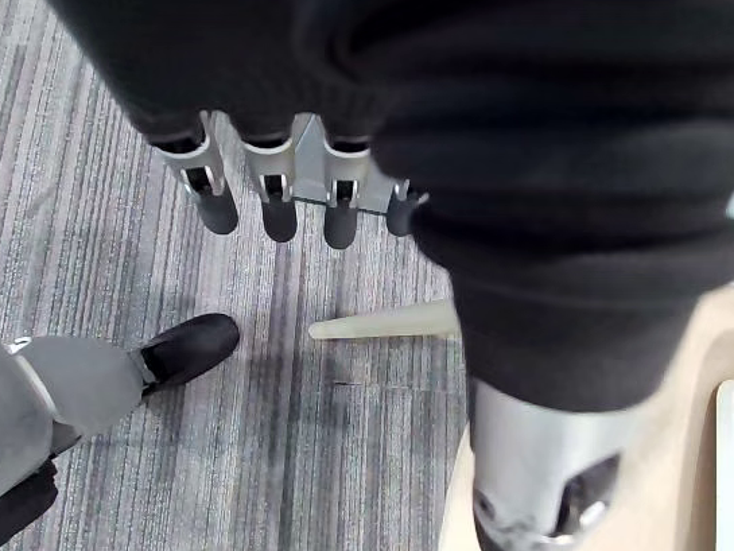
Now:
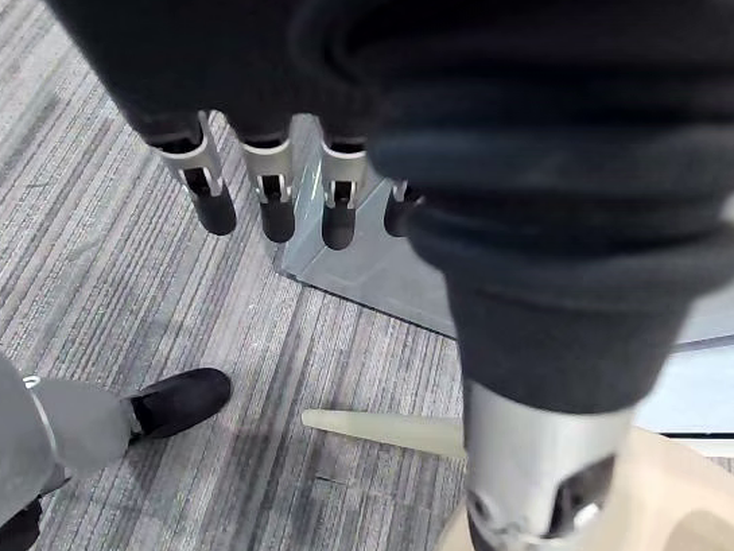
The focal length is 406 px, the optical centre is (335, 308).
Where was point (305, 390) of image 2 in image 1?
[306, 305]
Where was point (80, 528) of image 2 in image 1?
[125, 471]
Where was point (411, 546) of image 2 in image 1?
[433, 425]
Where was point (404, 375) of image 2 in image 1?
[402, 272]
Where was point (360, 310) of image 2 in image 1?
hidden
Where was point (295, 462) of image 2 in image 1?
[312, 374]
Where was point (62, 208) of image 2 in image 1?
[2, 161]
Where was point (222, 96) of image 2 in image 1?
on the gripper
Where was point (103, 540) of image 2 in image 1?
[149, 477]
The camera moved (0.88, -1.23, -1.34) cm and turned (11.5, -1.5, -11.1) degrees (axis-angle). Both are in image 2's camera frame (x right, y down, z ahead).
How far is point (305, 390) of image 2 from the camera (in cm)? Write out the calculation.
In image 1: (306, 305)
Lens distortion: small
Without the rotation = (306, 305) rotated by (-11.5, 1.5, 11.1) degrees = (309, 382)
Parallax in y = 382 − 390 = -8 px, too small to triangulate
Estimated depth ≈ 57.9 cm
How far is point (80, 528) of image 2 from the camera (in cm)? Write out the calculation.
In image 1: (125, 471)
Lens distortion: small
Without the rotation = (125, 471) rotated by (-11.5, 1.5, 11.1) degrees = (81, 523)
Parallax in y = 523 − 528 = -5 px, too small to triangulate
Estimated depth ≈ 46.8 cm
